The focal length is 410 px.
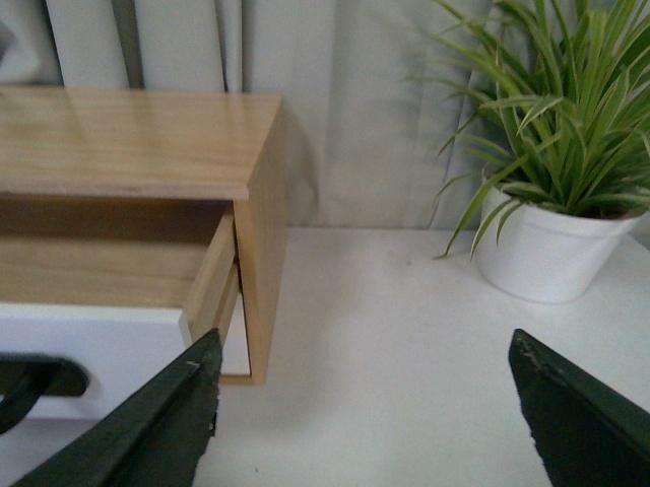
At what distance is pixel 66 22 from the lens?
444 mm

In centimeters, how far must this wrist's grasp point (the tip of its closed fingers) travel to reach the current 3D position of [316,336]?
35.1

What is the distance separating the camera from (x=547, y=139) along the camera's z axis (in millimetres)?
414

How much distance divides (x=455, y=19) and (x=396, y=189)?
22.5 cm

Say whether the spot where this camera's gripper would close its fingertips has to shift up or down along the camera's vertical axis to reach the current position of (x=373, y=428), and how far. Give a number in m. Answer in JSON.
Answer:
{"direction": "down", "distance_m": 0.136}

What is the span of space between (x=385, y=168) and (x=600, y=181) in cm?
25.8

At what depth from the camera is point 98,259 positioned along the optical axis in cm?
33.4

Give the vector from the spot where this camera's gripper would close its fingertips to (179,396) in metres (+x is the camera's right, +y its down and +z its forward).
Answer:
(-0.035, 0.005, -0.025)

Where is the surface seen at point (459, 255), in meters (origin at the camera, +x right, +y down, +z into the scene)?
(0.193, 0.010, 0.582)

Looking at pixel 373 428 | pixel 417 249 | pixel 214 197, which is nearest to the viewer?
pixel 214 197

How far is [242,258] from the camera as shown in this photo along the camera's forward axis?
0.299m

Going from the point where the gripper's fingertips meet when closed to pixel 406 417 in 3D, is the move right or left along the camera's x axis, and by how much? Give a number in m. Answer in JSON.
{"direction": "right", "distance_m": 0.065}

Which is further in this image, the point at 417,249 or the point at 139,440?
the point at 417,249

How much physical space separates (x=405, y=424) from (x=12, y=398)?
290mm

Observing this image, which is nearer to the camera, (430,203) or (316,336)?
(316,336)

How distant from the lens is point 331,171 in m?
0.572

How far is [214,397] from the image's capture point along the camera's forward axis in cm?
9.4

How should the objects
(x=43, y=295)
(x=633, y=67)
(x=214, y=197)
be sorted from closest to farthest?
(x=214, y=197) → (x=43, y=295) → (x=633, y=67)

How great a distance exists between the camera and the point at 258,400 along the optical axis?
14.65 inches

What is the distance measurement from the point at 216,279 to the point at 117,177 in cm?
10.6

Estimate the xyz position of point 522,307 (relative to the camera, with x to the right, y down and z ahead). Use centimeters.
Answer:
(24.1, 7.3, 49.2)

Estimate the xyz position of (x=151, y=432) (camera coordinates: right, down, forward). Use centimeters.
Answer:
(-2.9, 3.1, 6.7)

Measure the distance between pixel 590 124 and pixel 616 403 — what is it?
0.412m

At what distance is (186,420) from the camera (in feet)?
0.260

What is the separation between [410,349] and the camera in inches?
17.04

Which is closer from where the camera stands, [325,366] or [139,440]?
[139,440]

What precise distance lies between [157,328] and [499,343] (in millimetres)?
381
